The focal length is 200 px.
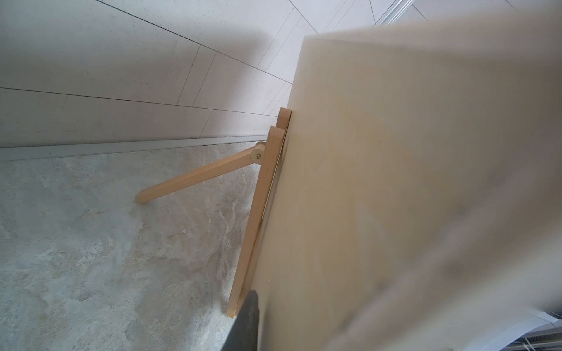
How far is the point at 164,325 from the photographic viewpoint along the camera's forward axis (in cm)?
25.0

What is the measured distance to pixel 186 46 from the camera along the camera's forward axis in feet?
0.981

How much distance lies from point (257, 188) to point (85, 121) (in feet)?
0.989

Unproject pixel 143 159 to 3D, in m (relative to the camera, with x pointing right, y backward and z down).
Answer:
(-0.235, -0.355, -0.038)

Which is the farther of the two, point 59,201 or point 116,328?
point 59,201

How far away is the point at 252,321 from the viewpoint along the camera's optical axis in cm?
7.2

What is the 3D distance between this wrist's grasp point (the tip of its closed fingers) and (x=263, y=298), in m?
0.021

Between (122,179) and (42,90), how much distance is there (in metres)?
0.131

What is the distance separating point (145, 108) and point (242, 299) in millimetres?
329

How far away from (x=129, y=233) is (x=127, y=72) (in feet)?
0.704

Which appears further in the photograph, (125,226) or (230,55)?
(230,55)

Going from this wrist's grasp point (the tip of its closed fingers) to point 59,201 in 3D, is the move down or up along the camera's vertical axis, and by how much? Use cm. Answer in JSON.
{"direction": "up", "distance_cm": 2.9}

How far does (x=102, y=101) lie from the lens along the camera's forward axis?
28.6 cm

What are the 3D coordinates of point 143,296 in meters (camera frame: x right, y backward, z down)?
(-0.168, -0.253, 0.138)

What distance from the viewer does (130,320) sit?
0.233 metres

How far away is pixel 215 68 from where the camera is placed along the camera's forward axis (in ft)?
1.203

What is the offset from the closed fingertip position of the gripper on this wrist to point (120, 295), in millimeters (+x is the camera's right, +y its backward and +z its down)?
(-187, -144, 78)

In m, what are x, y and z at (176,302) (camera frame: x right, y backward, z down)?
(-0.135, -0.271, 0.155)

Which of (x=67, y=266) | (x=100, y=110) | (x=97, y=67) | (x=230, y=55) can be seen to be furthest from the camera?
(x=230, y=55)

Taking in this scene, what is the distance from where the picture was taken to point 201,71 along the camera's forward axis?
35.2 cm

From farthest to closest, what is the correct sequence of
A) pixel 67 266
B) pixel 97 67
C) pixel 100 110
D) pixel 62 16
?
pixel 100 110 → pixel 97 67 → pixel 67 266 → pixel 62 16

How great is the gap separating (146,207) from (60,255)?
0.106m

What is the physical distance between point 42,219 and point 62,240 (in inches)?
1.33

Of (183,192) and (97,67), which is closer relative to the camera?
(97,67)

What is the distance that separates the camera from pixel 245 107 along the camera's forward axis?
0.518m

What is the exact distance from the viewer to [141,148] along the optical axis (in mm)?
363
